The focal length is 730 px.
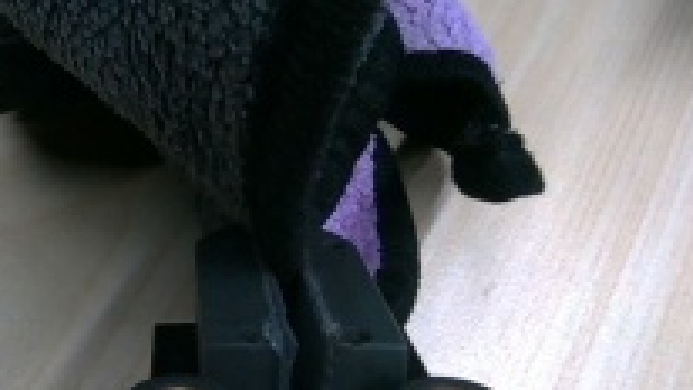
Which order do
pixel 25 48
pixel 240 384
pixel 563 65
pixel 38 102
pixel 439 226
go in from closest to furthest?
pixel 240 384, pixel 25 48, pixel 38 102, pixel 439 226, pixel 563 65

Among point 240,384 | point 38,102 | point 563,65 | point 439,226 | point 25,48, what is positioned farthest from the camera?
point 563,65

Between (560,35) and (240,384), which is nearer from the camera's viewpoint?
(240,384)

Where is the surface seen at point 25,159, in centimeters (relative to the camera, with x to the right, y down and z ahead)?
(-5.9, -0.7, 12.7)

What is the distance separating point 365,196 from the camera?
0.405ft

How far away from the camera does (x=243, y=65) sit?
7.1 centimetres

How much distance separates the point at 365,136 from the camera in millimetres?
105

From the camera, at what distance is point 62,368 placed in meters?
0.111

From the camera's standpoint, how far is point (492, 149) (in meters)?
0.133

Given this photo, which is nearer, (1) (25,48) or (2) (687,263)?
(1) (25,48)

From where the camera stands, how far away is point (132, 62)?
0.249 ft

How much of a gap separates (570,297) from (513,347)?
19mm

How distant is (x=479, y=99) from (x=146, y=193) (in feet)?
0.205

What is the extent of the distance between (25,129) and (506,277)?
98 mm

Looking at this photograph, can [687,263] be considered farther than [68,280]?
Yes

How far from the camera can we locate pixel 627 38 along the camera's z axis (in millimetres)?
207

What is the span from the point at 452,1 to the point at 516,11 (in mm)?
42

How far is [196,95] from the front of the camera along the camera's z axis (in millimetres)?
75

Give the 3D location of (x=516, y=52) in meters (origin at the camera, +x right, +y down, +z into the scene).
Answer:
(0.039, -0.034, 0.189)

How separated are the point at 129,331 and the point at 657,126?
138mm

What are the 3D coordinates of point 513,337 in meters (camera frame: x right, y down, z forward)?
(0.031, 0.028, 0.146)

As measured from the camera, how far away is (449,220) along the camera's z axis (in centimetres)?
15.5

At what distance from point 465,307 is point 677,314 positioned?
0.159 feet
